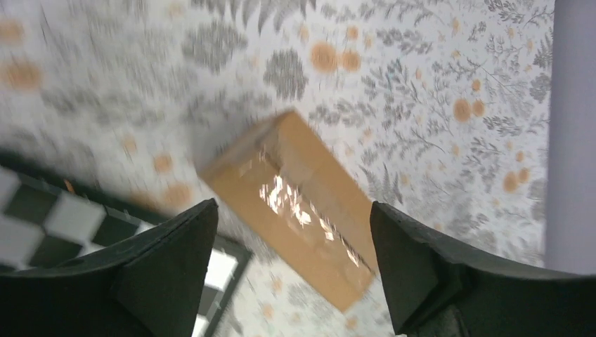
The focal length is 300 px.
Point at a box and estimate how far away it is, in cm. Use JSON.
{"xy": [278, 178], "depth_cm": 24.5}
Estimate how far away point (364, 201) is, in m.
0.28
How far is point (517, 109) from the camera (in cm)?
55.5
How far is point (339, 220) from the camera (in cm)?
27.0
